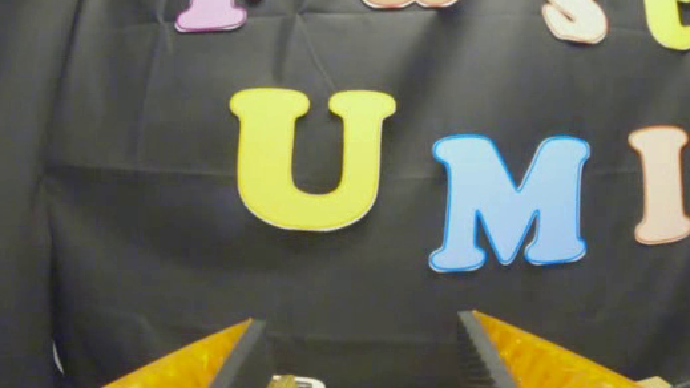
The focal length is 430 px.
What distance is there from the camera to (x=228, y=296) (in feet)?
2.899

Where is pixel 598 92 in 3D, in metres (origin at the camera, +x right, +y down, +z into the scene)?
(0.592, -0.249, 0.832)

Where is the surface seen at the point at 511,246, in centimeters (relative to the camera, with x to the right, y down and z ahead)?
(34.8, 13.4, 84.4)

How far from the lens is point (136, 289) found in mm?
886

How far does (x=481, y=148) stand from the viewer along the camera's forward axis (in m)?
0.849

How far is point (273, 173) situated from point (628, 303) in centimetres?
88.7

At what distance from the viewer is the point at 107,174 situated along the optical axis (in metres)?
0.887

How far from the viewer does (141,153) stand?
88.8 centimetres

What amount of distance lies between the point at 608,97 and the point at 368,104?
568mm

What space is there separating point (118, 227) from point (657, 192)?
1.266 meters

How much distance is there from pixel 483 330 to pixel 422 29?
0.872 m

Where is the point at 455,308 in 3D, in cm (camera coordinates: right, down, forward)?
(23.1, 28.4, 85.7)

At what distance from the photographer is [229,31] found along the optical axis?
0.893 metres

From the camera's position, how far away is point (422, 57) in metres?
0.866

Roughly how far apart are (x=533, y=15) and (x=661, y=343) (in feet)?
3.267

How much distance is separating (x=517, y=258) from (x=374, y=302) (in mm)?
319

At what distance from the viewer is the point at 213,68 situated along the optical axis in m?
0.890

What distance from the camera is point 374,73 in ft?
2.872
